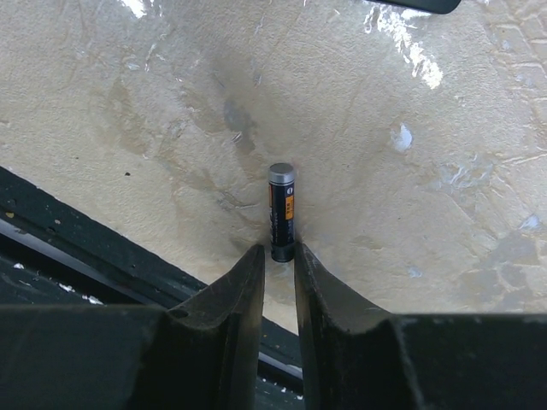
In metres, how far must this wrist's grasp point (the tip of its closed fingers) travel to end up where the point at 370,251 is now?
0.042

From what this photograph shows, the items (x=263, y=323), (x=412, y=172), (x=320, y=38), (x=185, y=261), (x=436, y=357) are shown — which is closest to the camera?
(x=436, y=357)

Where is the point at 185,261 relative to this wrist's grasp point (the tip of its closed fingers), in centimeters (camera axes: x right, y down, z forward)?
(-4.2, 0.6, 0.3)

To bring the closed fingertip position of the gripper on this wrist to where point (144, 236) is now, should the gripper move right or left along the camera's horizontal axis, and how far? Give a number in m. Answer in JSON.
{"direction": "left", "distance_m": 0.057}

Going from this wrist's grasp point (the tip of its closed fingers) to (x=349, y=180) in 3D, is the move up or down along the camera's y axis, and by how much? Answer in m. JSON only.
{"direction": "up", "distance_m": 0.029}

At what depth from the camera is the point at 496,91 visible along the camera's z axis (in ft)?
0.374

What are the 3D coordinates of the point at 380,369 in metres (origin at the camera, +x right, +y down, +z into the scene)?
(0.010, 0.015, 0.032)

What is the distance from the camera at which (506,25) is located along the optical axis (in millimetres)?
103

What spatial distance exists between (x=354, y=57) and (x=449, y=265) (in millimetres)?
107

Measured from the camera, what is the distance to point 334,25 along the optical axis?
4.00 inches

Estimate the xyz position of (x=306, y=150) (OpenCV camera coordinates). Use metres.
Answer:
(0.010, -0.022, 0.124)

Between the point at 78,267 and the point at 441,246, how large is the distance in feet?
0.548

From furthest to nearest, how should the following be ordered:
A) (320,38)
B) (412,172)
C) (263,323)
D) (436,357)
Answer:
(263,323) > (412,172) > (320,38) > (436,357)

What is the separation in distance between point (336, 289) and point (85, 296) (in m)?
0.128

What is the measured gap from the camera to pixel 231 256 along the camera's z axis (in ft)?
0.497

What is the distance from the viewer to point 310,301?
0.084 metres

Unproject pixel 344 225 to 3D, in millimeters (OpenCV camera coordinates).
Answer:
(28, 6, 144)

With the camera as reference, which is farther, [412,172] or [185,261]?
[185,261]

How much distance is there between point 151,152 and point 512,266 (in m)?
0.171

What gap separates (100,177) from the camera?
5.02 inches

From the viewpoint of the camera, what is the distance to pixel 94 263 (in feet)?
0.498

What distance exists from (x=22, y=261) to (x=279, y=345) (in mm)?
133

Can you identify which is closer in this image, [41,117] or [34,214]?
[41,117]

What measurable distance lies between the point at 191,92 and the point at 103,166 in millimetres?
45

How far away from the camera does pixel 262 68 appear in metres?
0.108

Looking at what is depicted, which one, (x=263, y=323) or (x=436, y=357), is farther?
(x=263, y=323)

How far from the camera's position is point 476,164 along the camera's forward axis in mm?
129
